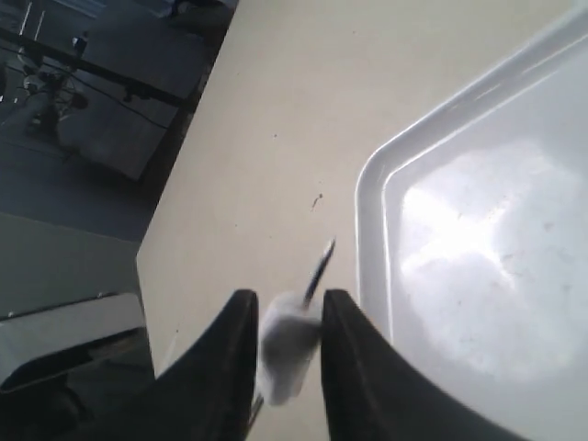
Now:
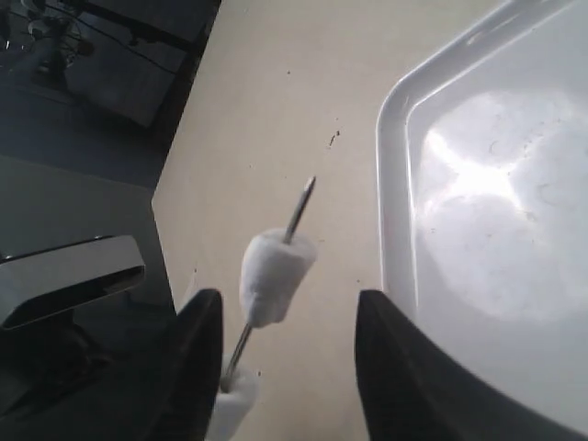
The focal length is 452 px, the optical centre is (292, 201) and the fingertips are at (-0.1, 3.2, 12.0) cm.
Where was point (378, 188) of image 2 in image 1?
[357, 253]
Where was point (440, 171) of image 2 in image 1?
[414, 238]
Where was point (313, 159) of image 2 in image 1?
[297, 220]
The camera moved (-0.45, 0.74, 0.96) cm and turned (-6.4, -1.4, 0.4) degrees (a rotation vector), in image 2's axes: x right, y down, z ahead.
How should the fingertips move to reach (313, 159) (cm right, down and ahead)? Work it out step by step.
Same point in image 1: (297, 220)
Lens distortion: small
Corrected for the turn = (297, 220) rotated by (6.4, 1.4, -0.4) degrees = (308, 169)
Parallax in y = 169 - 159 = 10 px
Pixels from centre = 169 - 201 = -32 px
Depth = (focal length * move down - pixels from centre * move ahead) / parallax = (452 * 0.74 - (-32) * 0.96) / 10 = (334.48 - (-30.72)) / 10 = 365.2 / 10 = 36.5 cm
Right of the camera = (x - centre x) * depth / focal length = (313 - 292) * 36.5 / 452 = 1.7 cm
Down from the camera = (y - centre y) * depth / focal length = (159 - 201) * 36.5 / 452 = -3.4 cm
From the fingertips = (right, down, depth) - fingertips = (1.7, -3.4, 36.5) - (-0.1, 3.2, 12.0) = (1.8, -6.6, 24.5) cm
Between the fingers? no
